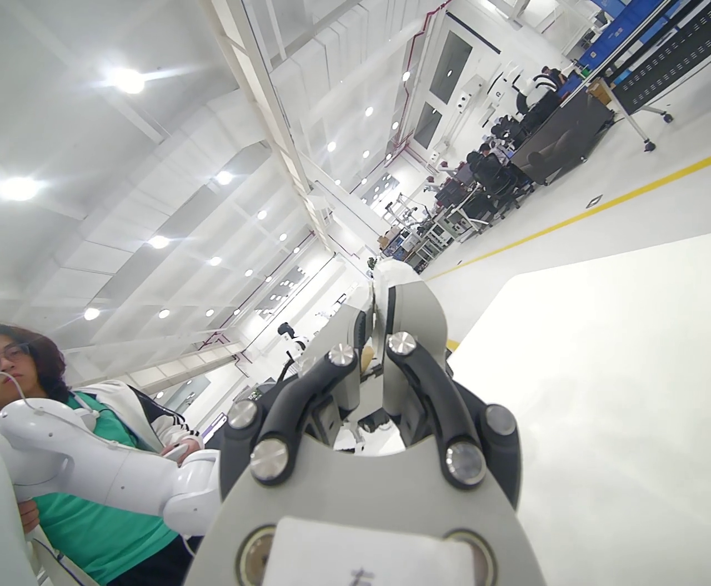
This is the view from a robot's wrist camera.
- The point at x=427, y=70: how much farther than the point at x=125, y=77 in metres? Just the number.
= 3.57
- Tell me how far into the scene the point at x=425, y=248 sits, measured from the camera. In metres, please. Just the number.
= 6.46
- How far are the point at x=258, y=124 and the point at x=119, y=218 from each other in metres? Just the number.
= 2.03
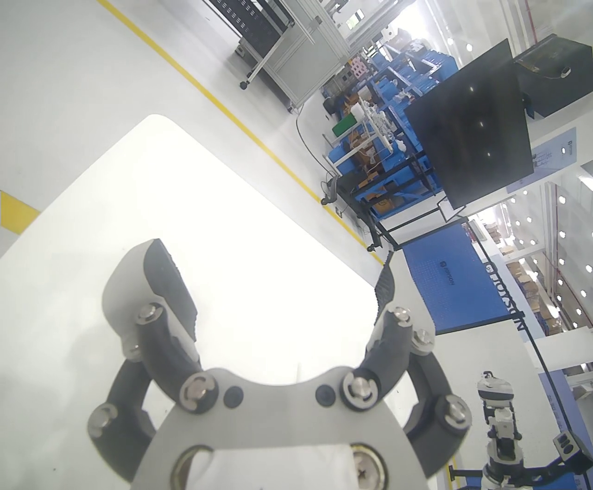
- The point at x=370, y=109: how much farther than the point at x=287, y=156 in metres? Just the number.
= 0.58
- Tell me how far into the scene the point at x=429, y=203 sits, measured from the camera. In metres, please. Just the number.
= 3.09
- How far are the point at x=324, y=71 and the point at x=287, y=156 from each other in metres? Just the number.
= 1.18
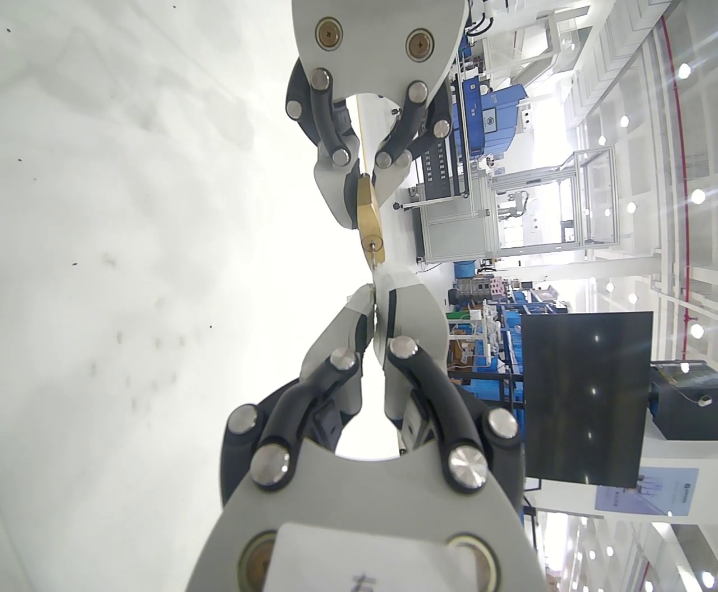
- Tell me how far into the scene the point at x=534, y=470 sits, measured from the camera. In metres, please. Just the number.
= 2.02
- How far are the point at x=630, y=106 and the point at x=534, y=470 from each other in metres? Just the number.
= 6.23
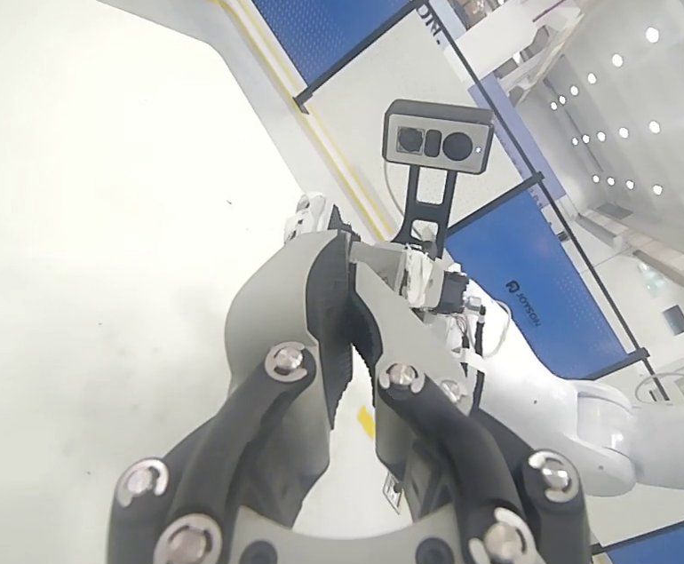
- Tell me how far into the scene the point at x=331, y=170 sits, measured from the camera. In metres, please. Just the number.
= 3.20
- How far are the point at x=51, y=146 and the point at x=351, y=20 from each other in metres? Just the number.
= 3.09
